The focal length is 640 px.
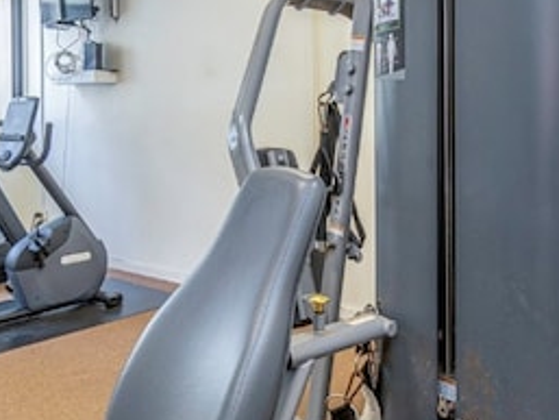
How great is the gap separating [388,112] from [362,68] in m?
0.52

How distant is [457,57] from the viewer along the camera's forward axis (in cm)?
113

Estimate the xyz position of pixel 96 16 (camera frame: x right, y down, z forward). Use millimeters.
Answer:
(-1458, -1571, 5215)

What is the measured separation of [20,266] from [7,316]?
0.97 ft

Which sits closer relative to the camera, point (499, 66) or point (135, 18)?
point (499, 66)

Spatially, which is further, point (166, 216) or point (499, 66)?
point (166, 216)

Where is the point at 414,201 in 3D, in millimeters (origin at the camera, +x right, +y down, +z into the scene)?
(265, -18, 1229)

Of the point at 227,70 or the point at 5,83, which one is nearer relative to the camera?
the point at 227,70

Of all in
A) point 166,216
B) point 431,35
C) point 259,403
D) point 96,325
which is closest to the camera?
point 259,403

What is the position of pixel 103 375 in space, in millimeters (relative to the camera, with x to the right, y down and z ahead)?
(-799, 755, 3052)

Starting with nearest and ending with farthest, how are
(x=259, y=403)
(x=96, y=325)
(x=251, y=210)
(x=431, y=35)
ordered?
(x=259, y=403), (x=251, y=210), (x=431, y=35), (x=96, y=325)

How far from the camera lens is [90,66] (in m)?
5.12

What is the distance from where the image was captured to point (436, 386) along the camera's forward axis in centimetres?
124

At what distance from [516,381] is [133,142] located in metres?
4.34

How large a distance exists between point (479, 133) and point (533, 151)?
0.34ft

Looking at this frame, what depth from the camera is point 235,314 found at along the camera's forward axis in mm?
890

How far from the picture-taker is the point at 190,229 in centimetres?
471

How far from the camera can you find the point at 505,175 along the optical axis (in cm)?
107

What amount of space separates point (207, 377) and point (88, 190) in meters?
4.93

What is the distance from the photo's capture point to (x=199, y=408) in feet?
2.78

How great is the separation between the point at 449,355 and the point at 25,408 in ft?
6.79

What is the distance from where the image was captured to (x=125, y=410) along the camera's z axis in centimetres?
97

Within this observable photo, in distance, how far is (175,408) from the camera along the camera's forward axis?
2.90ft
